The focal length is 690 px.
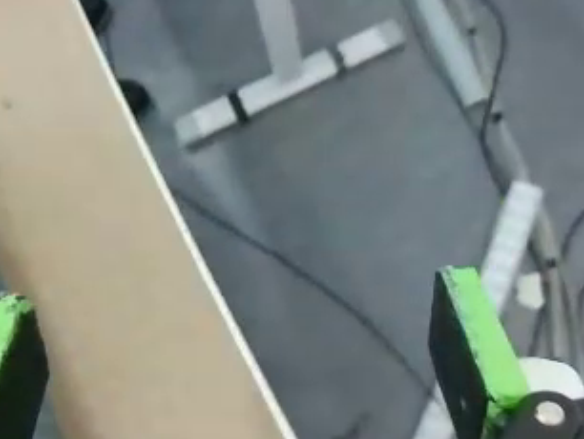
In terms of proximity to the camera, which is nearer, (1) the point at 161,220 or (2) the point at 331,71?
(1) the point at 161,220

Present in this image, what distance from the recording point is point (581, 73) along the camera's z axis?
1373mm

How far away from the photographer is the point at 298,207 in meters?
1.355

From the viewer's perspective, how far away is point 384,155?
1.366 metres

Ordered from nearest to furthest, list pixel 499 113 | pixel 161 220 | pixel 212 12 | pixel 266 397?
pixel 266 397 → pixel 161 220 → pixel 499 113 → pixel 212 12

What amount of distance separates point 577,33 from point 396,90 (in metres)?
0.439

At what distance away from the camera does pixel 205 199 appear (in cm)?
137.5

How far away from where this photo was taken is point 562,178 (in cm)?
131.8

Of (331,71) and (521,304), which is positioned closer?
(521,304)

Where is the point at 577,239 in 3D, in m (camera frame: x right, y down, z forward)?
(0.559, 0.048, 1.282)

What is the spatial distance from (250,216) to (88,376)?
98.2cm

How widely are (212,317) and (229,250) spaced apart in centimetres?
96.3

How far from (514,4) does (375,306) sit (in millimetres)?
732

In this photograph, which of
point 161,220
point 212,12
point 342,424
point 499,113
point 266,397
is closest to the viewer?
point 266,397

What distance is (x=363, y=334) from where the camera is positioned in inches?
50.28

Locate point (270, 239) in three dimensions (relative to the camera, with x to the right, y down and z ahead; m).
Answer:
(-0.042, 0.039, 1.343)

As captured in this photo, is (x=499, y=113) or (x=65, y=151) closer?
(x=65, y=151)

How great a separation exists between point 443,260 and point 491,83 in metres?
0.391

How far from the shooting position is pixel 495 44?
1409mm

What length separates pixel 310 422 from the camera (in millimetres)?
1244

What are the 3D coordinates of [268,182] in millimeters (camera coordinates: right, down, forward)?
(-47, -73, 1373)

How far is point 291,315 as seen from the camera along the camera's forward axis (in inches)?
51.17

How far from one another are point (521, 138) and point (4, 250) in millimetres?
1154
